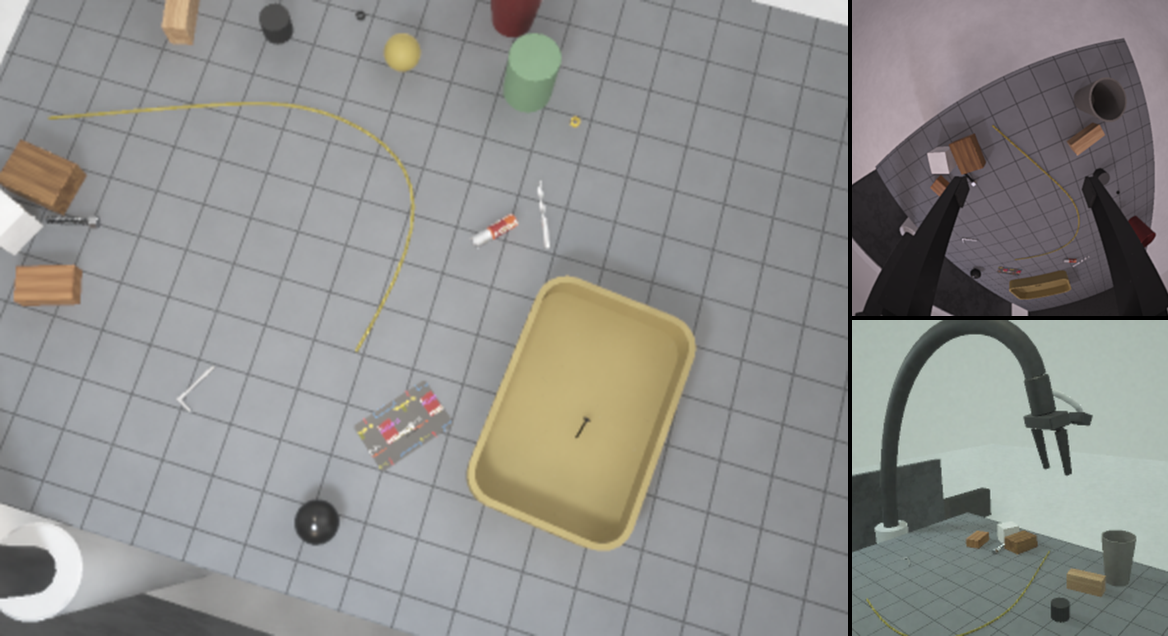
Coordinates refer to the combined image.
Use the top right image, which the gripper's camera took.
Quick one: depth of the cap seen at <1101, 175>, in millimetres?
302 millimetres.
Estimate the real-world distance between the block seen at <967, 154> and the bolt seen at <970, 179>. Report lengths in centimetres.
7.1 centimetres.
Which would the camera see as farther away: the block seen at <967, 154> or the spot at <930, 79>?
The spot at <930, 79>.
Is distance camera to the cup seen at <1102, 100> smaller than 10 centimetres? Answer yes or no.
No.
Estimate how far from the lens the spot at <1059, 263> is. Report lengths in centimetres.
45.3 centimetres.
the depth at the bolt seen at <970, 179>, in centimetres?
34.2 centimetres.
